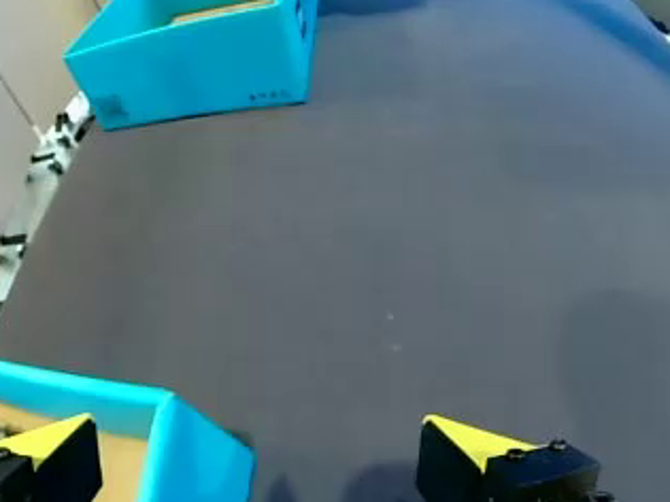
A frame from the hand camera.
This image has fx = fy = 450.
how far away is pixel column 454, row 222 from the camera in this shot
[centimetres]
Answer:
41.1 centimetres
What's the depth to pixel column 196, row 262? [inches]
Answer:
16.5 inches
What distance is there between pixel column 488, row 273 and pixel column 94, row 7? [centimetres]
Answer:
261.2 centimetres
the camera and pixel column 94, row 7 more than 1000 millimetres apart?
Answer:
yes
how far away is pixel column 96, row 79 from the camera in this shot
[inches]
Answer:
19.7 inches
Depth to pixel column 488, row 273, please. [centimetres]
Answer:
37.7 centimetres
